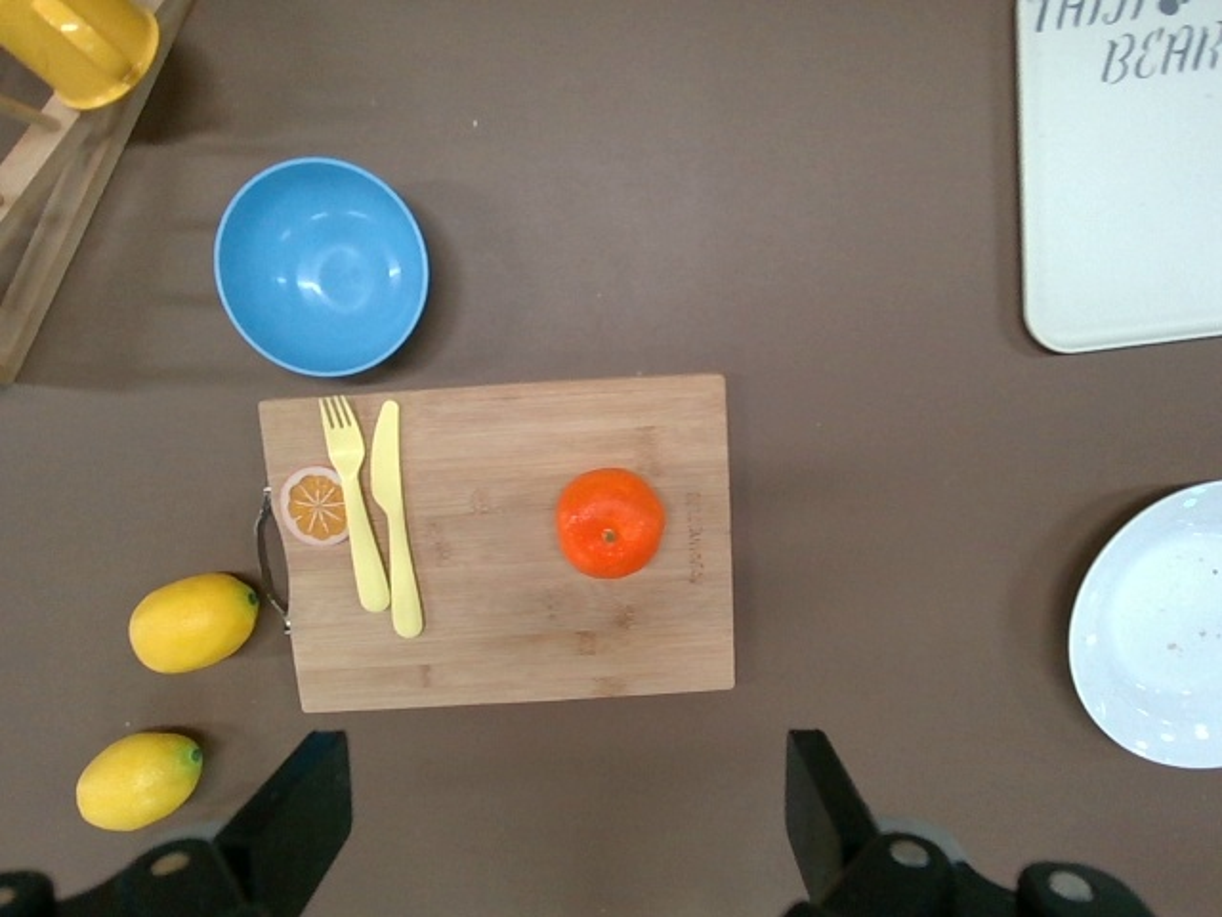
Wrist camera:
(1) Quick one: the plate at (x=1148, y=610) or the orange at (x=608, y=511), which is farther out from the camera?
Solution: The plate lies farther out.
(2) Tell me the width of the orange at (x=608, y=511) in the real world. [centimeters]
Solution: Something like 7.0 cm.
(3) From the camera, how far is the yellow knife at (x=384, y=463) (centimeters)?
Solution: Depth: 52.2 cm.
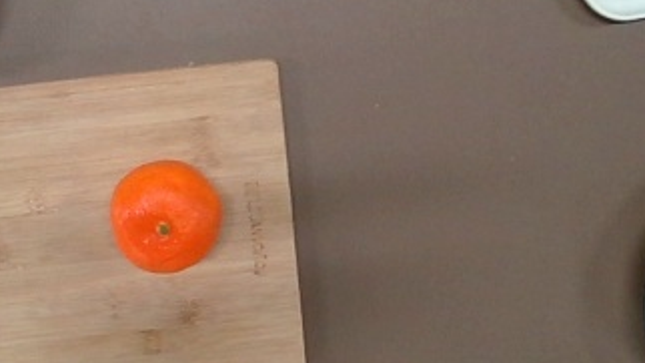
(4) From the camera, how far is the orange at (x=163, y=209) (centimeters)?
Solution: Depth: 49.1 cm.
